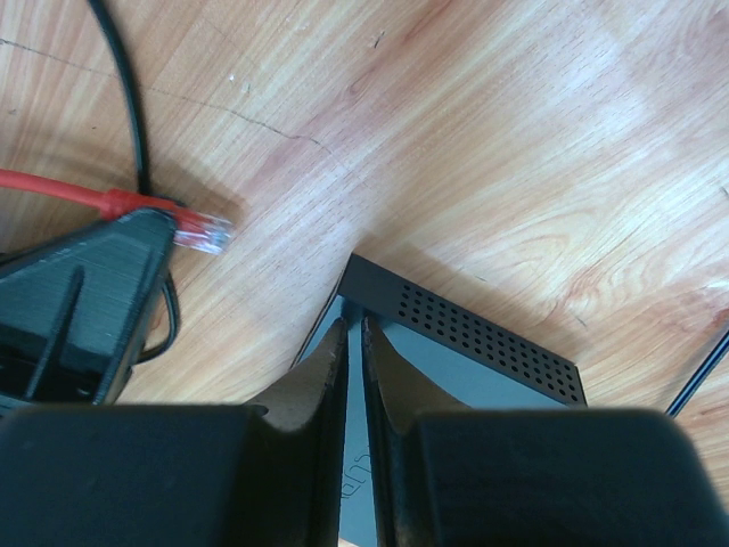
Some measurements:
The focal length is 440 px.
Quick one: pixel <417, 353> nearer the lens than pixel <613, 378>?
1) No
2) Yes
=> 2)
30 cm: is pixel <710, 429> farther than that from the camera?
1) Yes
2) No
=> 2)
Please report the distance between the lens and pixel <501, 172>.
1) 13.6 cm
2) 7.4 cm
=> 1)
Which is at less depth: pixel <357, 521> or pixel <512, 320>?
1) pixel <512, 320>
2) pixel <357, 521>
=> 1)
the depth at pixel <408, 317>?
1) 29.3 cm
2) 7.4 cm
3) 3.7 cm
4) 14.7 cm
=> 4)
